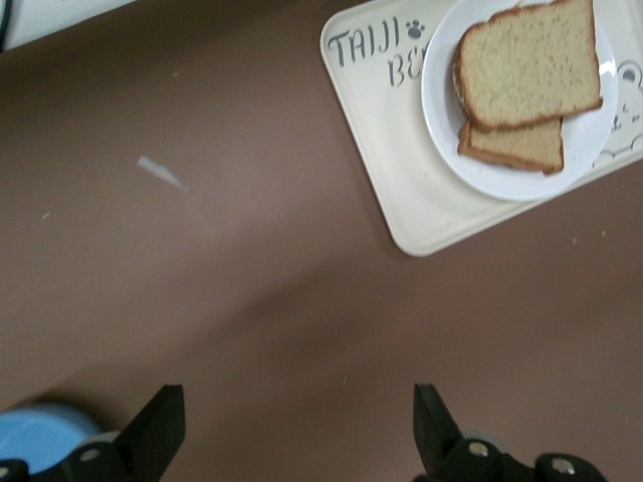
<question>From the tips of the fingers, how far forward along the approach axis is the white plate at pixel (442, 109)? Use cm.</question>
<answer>27.4 centimeters</answer>
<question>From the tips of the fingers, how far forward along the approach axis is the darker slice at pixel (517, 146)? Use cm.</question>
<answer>25.8 centimeters</answer>
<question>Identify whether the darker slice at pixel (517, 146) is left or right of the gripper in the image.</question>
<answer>right</answer>
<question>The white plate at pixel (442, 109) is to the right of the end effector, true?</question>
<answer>yes</answer>
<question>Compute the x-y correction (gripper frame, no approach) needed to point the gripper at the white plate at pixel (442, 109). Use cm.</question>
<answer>right 13.8 centimeters; up 18.6 centimeters</answer>
